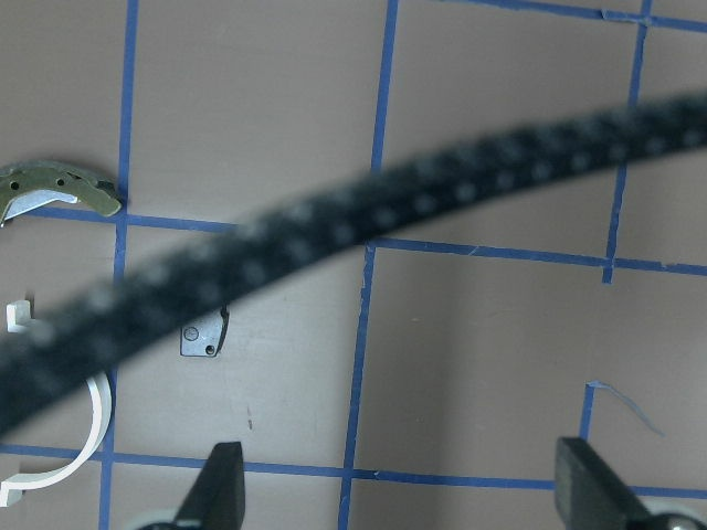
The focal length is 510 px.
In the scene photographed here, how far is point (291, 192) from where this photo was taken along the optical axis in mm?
494

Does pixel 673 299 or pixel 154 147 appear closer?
pixel 154 147

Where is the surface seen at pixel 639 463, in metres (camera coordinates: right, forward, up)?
(0.297, 0.536, -0.206)

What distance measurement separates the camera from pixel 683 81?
0.501 metres

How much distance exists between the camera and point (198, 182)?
19.26 inches

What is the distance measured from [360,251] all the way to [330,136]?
0.114 metres

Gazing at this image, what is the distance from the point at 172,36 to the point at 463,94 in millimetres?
278

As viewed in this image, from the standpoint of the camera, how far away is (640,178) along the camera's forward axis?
0.508 meters

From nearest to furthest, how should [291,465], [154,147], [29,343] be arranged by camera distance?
[29,343] → [154,147] → [291,465]

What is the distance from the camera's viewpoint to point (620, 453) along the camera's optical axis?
534mm

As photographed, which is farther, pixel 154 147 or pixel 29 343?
pixel 154 147

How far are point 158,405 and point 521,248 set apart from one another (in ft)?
1.288

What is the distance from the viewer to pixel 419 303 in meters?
0.510

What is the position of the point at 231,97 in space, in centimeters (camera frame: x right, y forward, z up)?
(-11.8, 48.3, 16.0)

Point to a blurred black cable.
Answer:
[330,222]

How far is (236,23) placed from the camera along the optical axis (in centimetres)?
47.7

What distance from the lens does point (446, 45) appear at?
1.600ft

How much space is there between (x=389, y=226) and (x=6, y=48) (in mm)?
502
